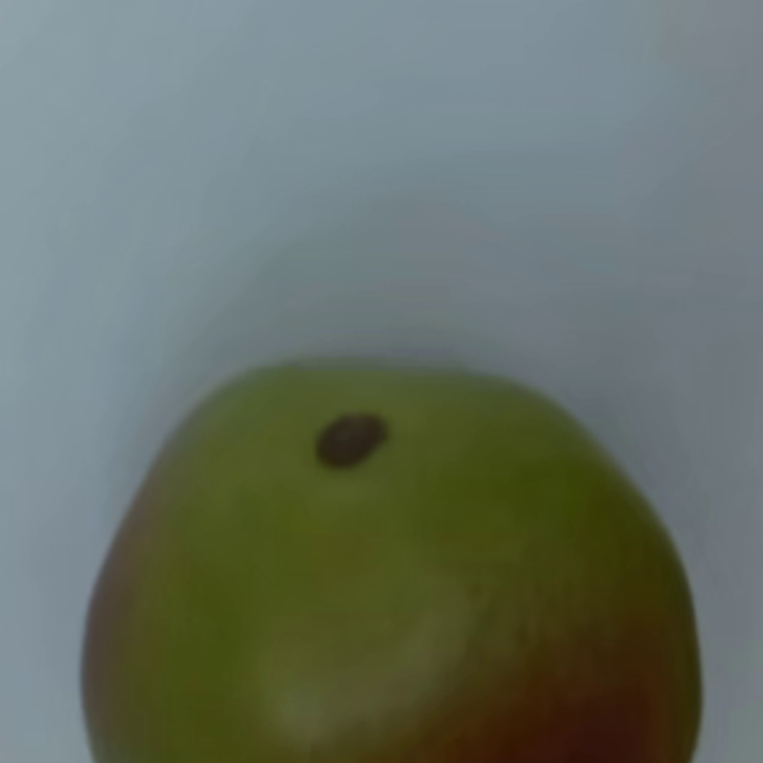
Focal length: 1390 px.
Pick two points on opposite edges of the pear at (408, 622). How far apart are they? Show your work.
True span ~ 6.9 cm
Opposite edges: (89, 622), (694, 622)
Span in pixels = 694 - 89 = 605 px
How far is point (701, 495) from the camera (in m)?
0.216
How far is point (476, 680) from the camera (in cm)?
14.0
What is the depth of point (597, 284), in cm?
20.0
